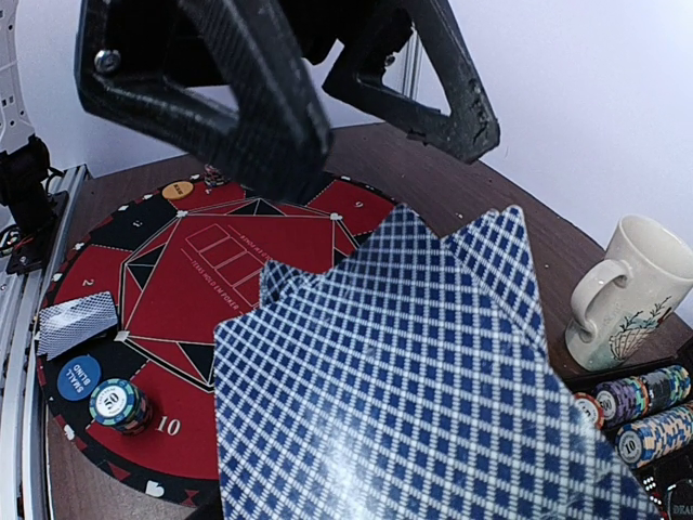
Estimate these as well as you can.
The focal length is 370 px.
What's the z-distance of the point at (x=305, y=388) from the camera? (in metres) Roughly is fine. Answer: 0.07 metres.
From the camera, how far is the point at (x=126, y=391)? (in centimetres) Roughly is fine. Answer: 23 centimetres.
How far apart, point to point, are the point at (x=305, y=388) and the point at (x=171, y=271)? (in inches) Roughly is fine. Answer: 14 inches.
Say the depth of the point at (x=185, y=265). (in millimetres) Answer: 379 millimetres.
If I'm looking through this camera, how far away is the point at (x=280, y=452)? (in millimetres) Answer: 59 millimetres.
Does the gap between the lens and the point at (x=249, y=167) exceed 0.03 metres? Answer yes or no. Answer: Yes.
